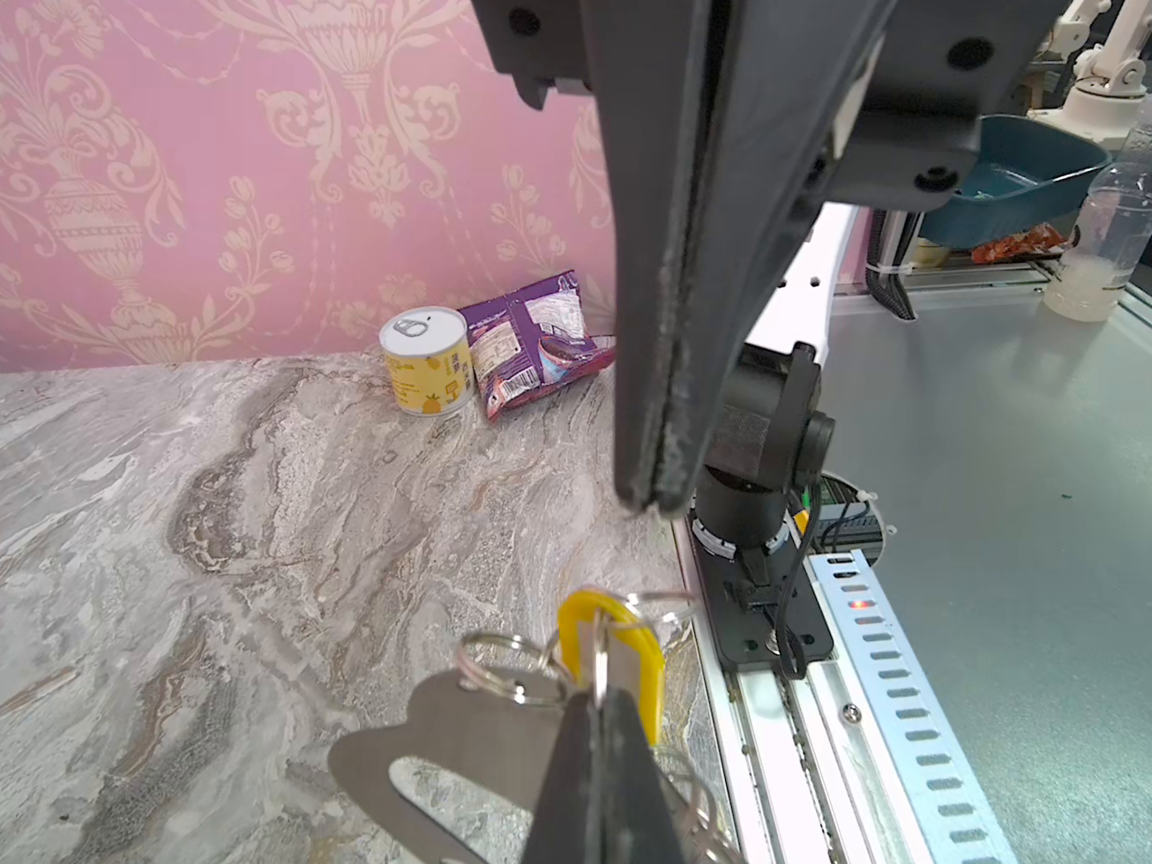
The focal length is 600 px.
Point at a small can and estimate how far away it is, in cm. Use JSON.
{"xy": [425, 338], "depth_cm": 52.3}
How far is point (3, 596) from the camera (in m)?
0.402
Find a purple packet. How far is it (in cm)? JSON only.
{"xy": [531, 345], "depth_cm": 55.4}
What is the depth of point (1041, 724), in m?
0.333
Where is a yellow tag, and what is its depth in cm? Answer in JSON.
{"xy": [578, 609], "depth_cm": 10.2}
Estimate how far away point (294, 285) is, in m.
0.643
